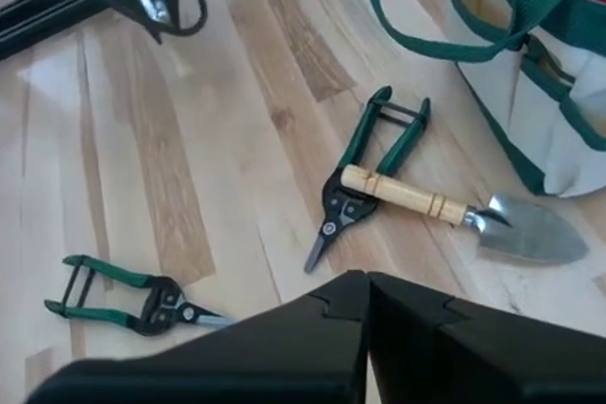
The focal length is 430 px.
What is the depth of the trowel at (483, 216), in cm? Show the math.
Real size ≈ 17.5 cm
Endpoints: (343, 170), (586, 251)
Apparent size = √((586 − 343)² + (251 − 170)²) = 256 px
Distance = focal length × real size / apparent size = 430 × 17.5 / 256 = 29.4 cm
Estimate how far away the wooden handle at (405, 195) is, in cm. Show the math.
Real size ≈ 9.1 cm
Endpoints: (343, 174), (464, 215)
Apparent size = √((464 − 343)² + (215 − 174)²) = 128 px
Distance = focal length × real size / apparent size = 430 × 9.1 / 128 = 30.6 cm
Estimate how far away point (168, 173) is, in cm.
40.0
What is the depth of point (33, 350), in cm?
35.4
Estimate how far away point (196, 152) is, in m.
0.403
